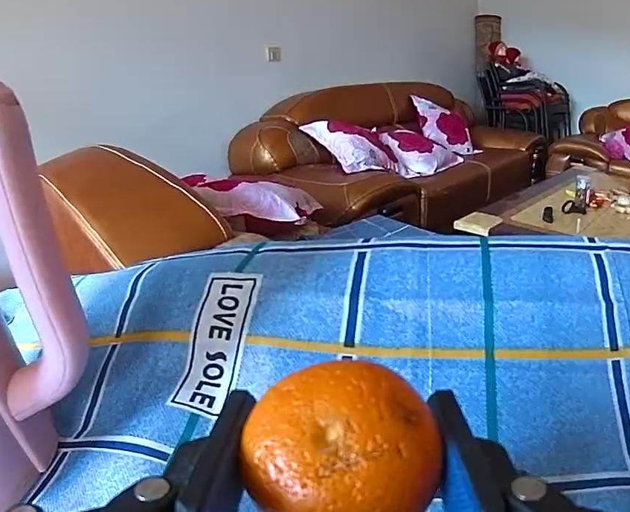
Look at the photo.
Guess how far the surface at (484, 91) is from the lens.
3.61 meters
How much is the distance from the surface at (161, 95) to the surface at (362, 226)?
1.36 meters
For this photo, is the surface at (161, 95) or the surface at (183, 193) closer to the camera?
the surface at (183, 193)
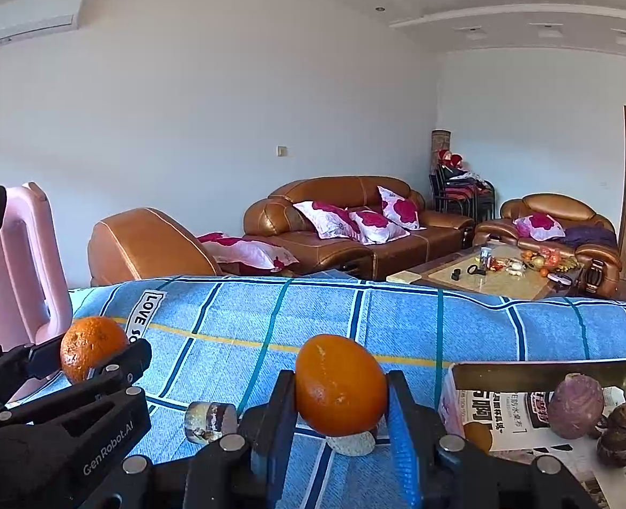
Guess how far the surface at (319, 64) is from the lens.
2.80 meters
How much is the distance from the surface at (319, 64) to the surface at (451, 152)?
2.25 meters
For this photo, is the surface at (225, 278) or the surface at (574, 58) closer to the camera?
the surface at (225, 278)
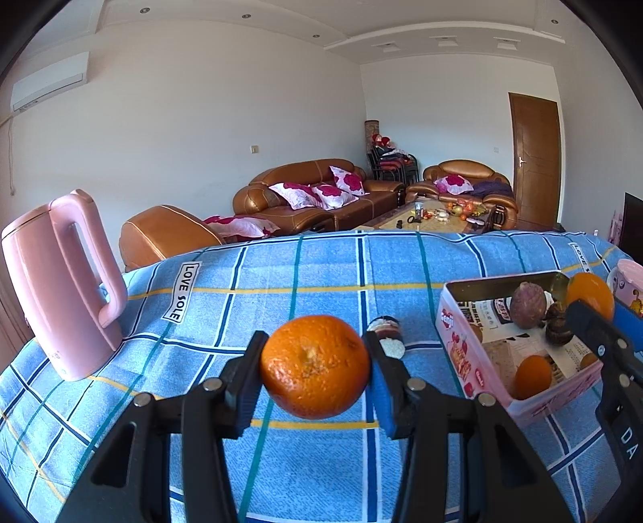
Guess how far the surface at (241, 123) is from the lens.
2.19 meters
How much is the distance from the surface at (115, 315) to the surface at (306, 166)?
2.85 meters
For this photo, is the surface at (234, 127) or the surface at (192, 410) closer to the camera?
the surface at (192, 410)
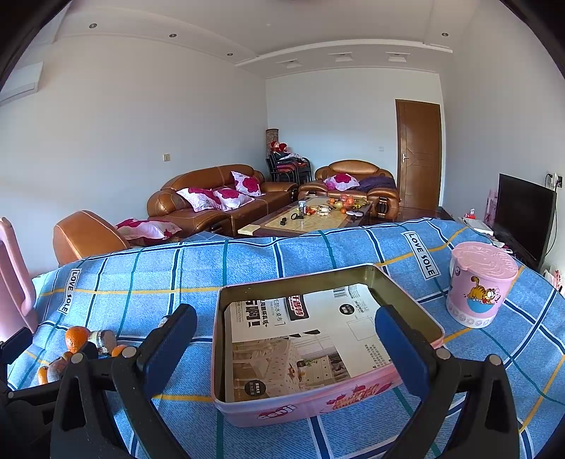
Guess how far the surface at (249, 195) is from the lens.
2.86 meters
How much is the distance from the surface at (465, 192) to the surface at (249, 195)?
3.21 meters
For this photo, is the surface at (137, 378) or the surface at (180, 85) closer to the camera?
the surface at (137, 378)
